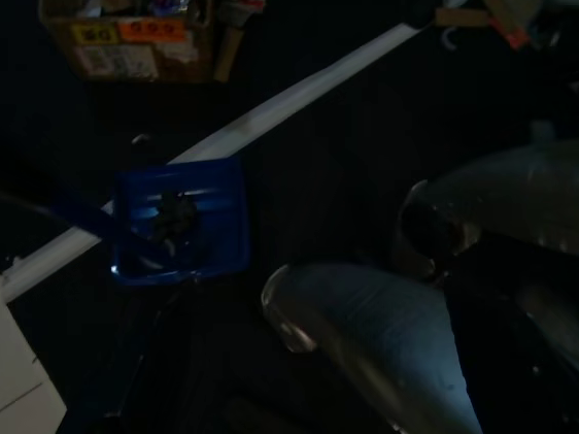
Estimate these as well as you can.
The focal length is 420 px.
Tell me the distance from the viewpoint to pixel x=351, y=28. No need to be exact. Pixel x=351, y=28 sits about 39 inches away.
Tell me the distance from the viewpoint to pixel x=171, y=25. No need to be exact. Pixel x=171, y=25 sits about 30 inches away.
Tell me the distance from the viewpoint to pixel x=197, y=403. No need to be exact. Pixel x=197, y=403 sits about 30 inches away.
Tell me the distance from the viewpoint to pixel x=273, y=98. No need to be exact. Pixel x=273, y=98 sits about 37 inches away.
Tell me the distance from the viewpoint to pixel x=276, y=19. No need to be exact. Pixel x=276, y=19 sits about 39 inches away.
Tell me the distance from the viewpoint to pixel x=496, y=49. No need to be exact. Pixel x=496, y=49 sits about 40 inches away.
